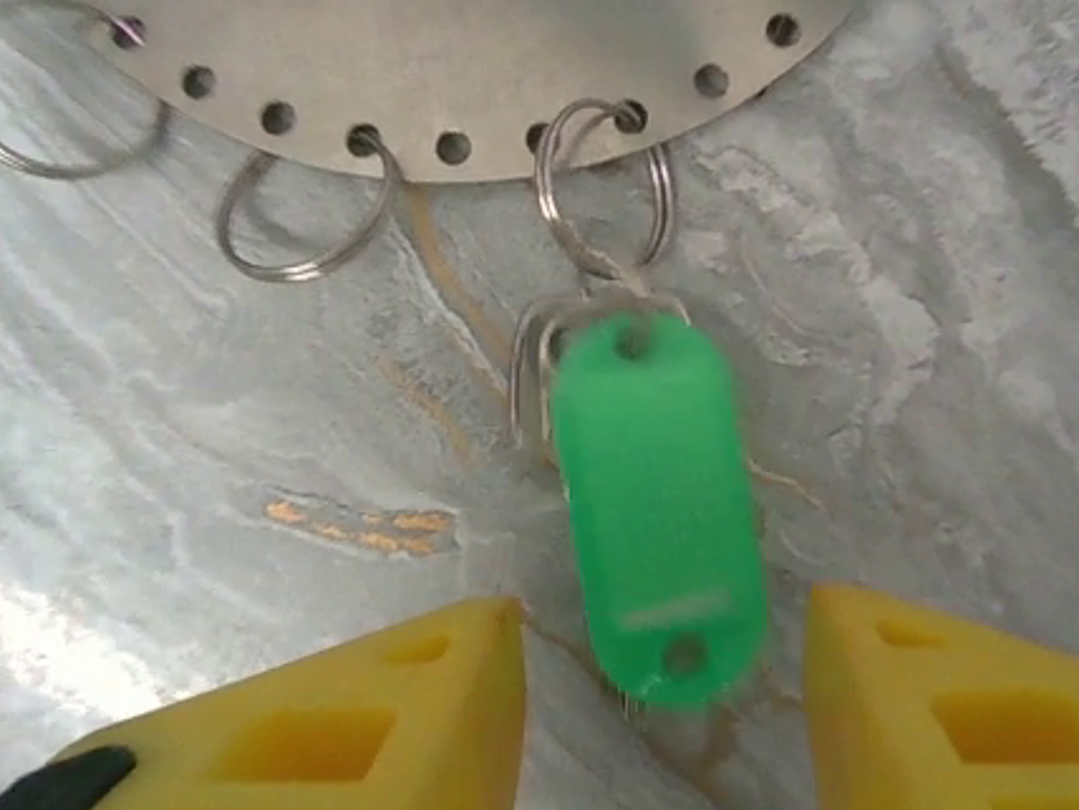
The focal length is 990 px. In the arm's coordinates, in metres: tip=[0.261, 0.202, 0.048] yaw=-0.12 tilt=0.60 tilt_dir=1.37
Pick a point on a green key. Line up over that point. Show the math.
Green key: pixel (641, 392)
Going straight down, the gripper lands at: (654, 603)
Gap right in the picture ≈ -0.001 m
Gap up in the picture ≈ 0.024 m
Picture right, in the arm's axes = (cos(yaw), sin(yaw)) = (cos(-0.12), sin(-0.12)) = (0.993, -0.120)
Picture up, in the arm's axes = (-sin(yaw), cos(yaw)) = (0.120, 0.993)
Move = gap right · picture right + gap up · picture up = -0.001 · (0.993, -0.120) + 0.024 · (0.120, 0.993) = (0.002, 0.024) m
Target = tip + move = (0.261, 0.202) + (0.002, 0.024) = (0.263, 0.226) m
Length of the move = √(0.002² + 0.024²) = 0.024 m
Lined up already (within 0.02 m)? 0.024 ≥ 0.02, so no
